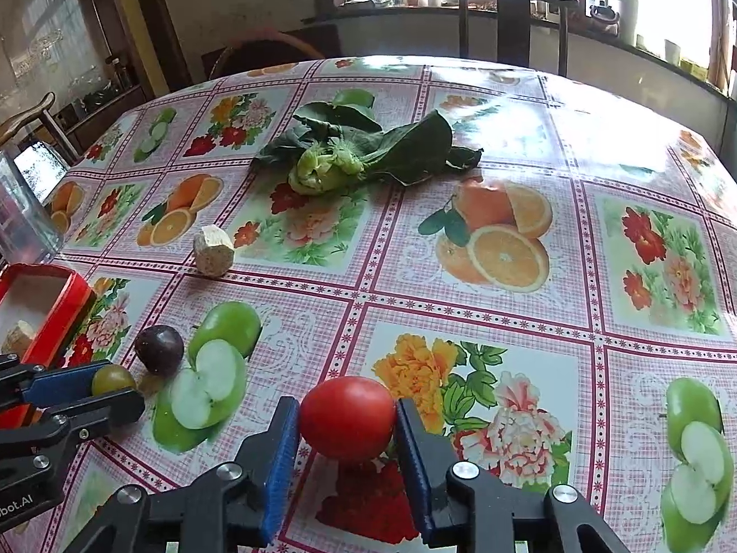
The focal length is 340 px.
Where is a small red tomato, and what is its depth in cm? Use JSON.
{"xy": [349, 416], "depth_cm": 10.4}
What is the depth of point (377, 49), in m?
1.092
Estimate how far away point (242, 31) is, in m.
1.161
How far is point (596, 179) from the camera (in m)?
0.178
